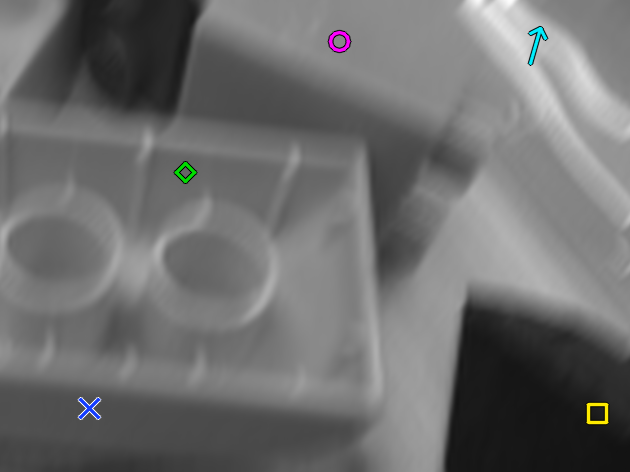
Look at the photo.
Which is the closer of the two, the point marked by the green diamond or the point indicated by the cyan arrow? the point marked by the green diamond
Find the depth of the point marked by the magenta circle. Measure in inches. approximately 4.3 inches
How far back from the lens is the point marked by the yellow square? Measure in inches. approximately 3.0 inches
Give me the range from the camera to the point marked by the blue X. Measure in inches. approximately 3.4 inches
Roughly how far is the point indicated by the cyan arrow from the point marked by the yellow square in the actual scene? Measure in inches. approximately 4.0 inches
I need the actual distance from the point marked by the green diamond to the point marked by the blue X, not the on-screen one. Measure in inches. approximately 1.2 inches
